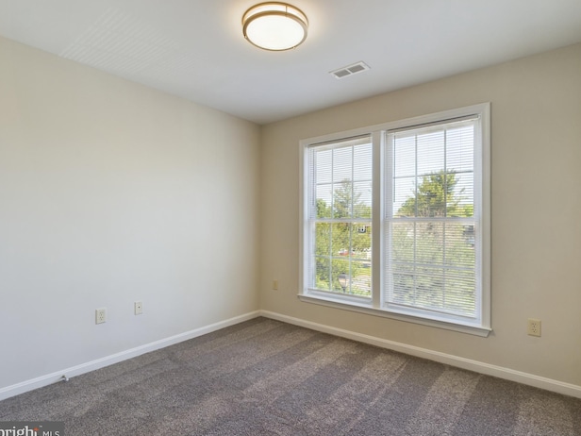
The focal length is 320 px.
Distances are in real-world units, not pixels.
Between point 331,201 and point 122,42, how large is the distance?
7.83 feet

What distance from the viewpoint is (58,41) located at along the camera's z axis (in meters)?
2.28

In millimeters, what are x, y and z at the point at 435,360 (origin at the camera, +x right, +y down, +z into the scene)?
(1272, 1248, 2779)

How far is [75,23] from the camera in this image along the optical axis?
2079 millimetres

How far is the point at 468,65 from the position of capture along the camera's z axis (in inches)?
101

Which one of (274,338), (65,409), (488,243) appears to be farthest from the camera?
(274,338)

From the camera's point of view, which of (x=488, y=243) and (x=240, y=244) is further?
(x=240, y=244)

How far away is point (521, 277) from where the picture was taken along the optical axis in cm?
243

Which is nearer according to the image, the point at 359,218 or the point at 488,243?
the point at 488,243

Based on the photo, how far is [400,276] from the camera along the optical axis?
3.07 m

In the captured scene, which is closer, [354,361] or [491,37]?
[491,37]

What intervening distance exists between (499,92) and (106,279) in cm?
359

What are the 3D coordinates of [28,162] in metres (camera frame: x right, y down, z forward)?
(-1.90, -0.40, 2.32)

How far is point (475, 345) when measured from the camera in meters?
2.60

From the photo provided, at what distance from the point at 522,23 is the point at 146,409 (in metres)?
3.46

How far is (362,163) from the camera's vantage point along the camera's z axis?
3335 millimetres

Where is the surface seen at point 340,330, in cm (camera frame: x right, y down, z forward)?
(53, 121, 341)

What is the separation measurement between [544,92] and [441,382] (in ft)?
7.57

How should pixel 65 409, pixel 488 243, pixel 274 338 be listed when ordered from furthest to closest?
pixel 274 338 → pixel 488 243 → pixel 65 409

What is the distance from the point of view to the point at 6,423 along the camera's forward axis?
6.28 ft

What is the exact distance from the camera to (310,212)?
149 inches

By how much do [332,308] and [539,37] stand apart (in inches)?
113

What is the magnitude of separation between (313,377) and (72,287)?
6.69 ft
